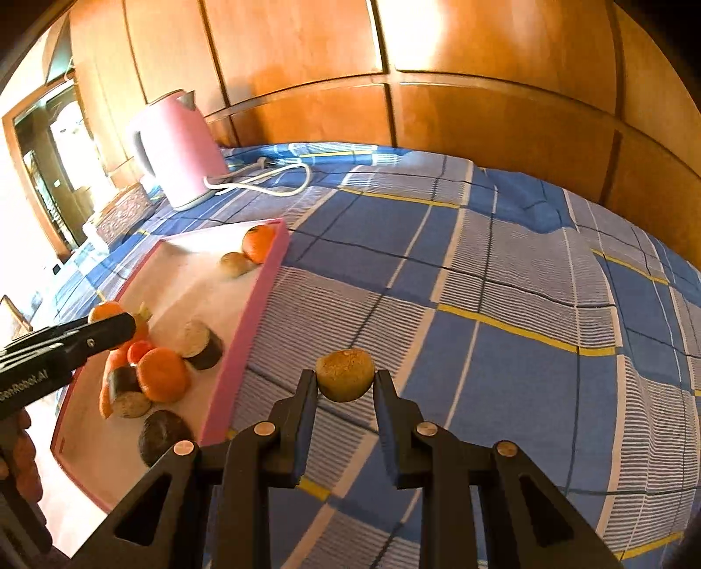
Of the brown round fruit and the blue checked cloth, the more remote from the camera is the blue checked cloth.
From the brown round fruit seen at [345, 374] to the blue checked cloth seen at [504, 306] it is fifteen centimetres.
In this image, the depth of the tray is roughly twenty centimetres.
